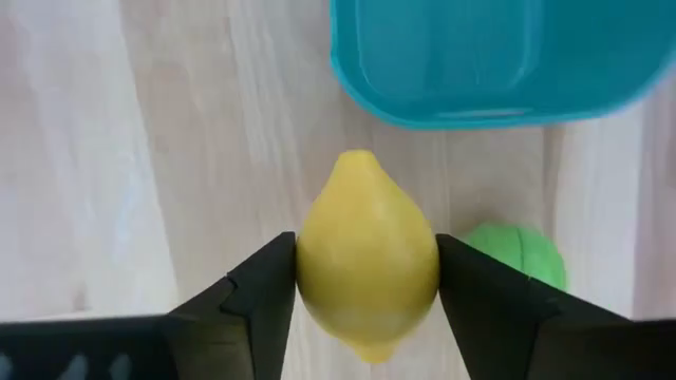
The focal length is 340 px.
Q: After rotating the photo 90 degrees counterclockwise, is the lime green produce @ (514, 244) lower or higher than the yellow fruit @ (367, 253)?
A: higher
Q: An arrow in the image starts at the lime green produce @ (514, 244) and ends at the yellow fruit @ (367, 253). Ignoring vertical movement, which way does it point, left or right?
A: left
